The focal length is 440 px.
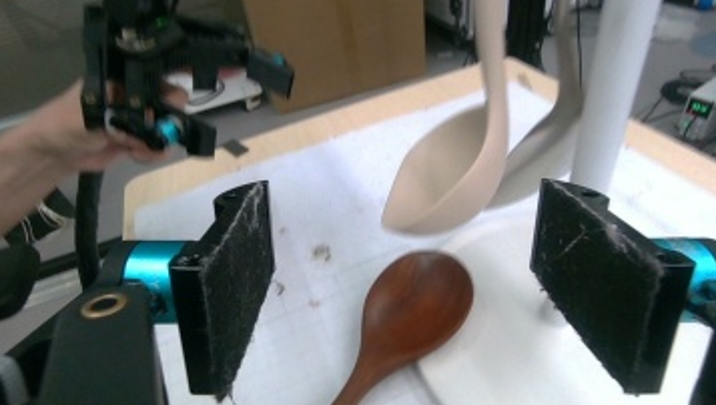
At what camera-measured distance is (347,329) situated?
334mm

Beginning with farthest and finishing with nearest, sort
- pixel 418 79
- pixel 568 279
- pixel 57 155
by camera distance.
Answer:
pixel 418 79 > pixel 57 155 > pixel 568 279

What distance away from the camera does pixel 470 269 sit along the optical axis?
34.7 cm

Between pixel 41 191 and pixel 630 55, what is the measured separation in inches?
15.36

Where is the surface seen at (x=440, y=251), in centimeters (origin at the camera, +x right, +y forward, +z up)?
(6.4, 33.9, -3.8)

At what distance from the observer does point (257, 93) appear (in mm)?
1955

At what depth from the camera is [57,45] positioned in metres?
2.16

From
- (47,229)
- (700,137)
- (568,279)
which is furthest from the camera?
(47,229)

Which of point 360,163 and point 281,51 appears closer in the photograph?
point 360,163

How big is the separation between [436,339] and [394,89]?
1822mm

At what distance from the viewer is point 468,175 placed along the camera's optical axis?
0.19m

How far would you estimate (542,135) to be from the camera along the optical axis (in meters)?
0.22

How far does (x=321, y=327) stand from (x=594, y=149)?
0.754 feet

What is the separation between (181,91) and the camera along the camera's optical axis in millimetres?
288

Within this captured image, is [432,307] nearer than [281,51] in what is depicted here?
Yes

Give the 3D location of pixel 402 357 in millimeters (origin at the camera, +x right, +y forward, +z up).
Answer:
(29, 283, -100)

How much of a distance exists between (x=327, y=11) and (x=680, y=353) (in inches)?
68.53

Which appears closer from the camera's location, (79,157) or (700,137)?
(79,157)

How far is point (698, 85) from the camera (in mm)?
1652

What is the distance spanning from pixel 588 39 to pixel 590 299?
2.47m

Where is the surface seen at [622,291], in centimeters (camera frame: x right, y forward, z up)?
(4.5, 7.4, -1.5)

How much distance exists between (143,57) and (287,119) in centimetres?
163.0

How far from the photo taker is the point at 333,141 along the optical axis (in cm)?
53.9
